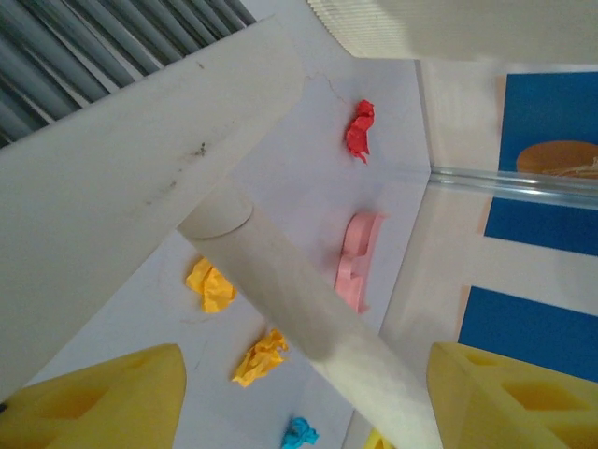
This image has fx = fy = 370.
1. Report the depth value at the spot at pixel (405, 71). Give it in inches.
About 21.4 in.
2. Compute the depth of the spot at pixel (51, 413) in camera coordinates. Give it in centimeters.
About 6.7 cm.
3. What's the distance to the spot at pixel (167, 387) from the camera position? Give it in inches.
About 3.3 in.
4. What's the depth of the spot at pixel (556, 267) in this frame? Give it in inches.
About 26.7 in.
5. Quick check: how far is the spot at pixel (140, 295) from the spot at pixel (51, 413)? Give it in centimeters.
About 15.4 cm.
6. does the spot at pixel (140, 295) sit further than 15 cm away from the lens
Yes.
